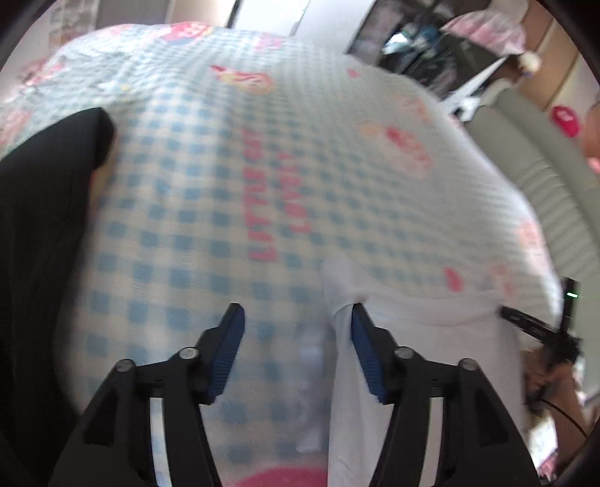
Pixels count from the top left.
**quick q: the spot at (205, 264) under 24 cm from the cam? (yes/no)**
yes

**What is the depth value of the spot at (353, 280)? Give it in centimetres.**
around 18.7 cm

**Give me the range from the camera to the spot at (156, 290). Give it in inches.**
around 5.1 in

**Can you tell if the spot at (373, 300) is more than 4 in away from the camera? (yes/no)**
yes

